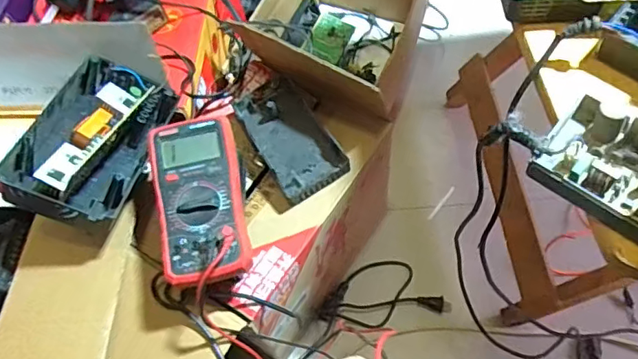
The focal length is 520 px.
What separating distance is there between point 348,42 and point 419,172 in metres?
0.298

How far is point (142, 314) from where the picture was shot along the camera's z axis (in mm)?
610

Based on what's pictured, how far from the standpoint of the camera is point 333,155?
2.265 ft

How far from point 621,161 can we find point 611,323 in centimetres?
58.7

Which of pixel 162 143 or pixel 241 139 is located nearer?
pixel 162 143

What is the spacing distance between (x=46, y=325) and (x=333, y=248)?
35.3cm

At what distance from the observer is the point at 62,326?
61.8cm

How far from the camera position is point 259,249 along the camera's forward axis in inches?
25.16

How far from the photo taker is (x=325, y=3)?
1.130 m

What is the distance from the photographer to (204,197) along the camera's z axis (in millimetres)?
566

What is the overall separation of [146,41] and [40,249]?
0.284m

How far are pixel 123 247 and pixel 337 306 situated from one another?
0.378 meters

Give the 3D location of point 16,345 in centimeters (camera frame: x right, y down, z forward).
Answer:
(-33.2, 18.2, 61.2)

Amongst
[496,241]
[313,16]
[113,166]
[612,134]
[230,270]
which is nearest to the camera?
[612,134]

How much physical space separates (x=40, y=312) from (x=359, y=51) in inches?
28.27

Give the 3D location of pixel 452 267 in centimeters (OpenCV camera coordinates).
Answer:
(23.0, 15.1, 89.0)

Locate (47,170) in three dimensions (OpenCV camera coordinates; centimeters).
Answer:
(-28.5, -1.0, 57.6)

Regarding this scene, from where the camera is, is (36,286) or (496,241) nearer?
(36,286)

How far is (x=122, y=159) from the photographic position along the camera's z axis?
0.667 meters

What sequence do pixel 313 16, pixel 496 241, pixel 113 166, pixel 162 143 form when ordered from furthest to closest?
pixel 313 16 > pixel 496 241 > pixel 113 166 > pixel 162 143

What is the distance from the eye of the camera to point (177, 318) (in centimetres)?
63.5

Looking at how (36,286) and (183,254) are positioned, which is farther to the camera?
(36,286)

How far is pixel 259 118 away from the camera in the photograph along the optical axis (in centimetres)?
72.8
